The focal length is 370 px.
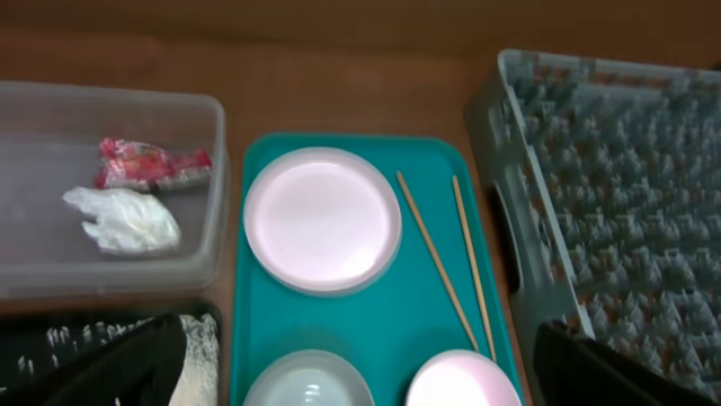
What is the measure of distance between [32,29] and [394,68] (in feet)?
1.702

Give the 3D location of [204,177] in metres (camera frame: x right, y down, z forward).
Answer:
(-0.178, -0.030, 0.412)

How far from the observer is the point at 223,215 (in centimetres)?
40.2

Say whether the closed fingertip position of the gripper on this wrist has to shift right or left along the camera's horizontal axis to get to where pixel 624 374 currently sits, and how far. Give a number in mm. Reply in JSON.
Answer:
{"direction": "right", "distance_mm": 48}

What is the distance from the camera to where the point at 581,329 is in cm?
35.5

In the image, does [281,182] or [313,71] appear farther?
[313,71]

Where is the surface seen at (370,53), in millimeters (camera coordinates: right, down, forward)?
(13, -248, 602)

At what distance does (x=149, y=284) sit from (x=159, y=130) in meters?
0.177

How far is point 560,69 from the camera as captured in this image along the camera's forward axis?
53.7 centimetres

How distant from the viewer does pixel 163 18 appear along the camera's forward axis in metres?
0.516

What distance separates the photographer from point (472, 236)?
481 mm

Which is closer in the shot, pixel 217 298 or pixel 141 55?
pixel 217 298

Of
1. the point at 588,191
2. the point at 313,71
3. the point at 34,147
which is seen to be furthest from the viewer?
the point at 313,71

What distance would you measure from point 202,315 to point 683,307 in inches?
23.37

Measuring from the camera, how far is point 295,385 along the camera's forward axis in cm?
36.8

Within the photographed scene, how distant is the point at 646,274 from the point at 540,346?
51.6 centimetres

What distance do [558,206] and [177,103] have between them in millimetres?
485

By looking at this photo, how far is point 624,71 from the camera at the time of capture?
1.823ft

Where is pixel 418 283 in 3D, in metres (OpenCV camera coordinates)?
(0.068, 0.096, 0.443)

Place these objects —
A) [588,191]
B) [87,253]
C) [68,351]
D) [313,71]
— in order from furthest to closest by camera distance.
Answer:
[313,71], [588,191], [87,253], [68,351]

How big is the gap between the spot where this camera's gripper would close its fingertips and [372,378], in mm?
329

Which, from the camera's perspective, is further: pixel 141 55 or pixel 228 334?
pixel 141 55

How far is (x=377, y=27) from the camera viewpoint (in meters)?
0.565

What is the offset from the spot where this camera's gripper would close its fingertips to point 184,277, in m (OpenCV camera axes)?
(-0.167, 0.036, 0.249)

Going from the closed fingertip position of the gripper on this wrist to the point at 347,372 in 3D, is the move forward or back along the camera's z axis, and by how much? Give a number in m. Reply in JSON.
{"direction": "forward", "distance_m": 0.252}

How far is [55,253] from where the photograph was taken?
38.0cm

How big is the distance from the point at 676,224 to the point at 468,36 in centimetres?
42.1
